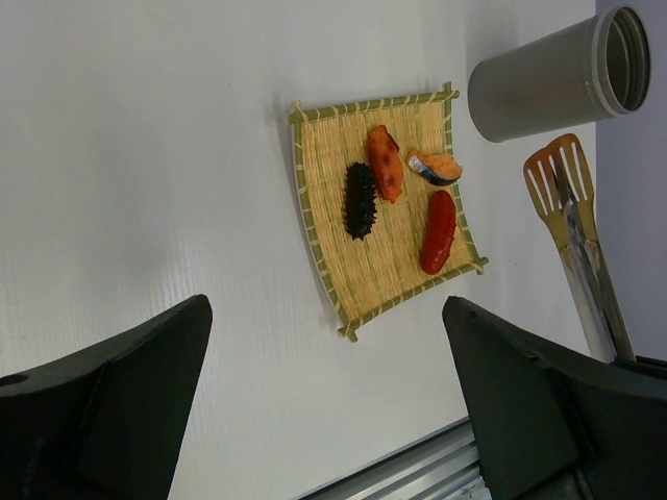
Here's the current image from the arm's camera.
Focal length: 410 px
How far to the side of the end effector does the red sausage lie? No need to be exact.
12 cm right.
how far is the hand from the food at (383, 148) at the finger tips
No need to be exact.
28 cm.
Tell me the along-axis distance from the gripper's tips to the red sausage. No need to be exact.
23 cm.
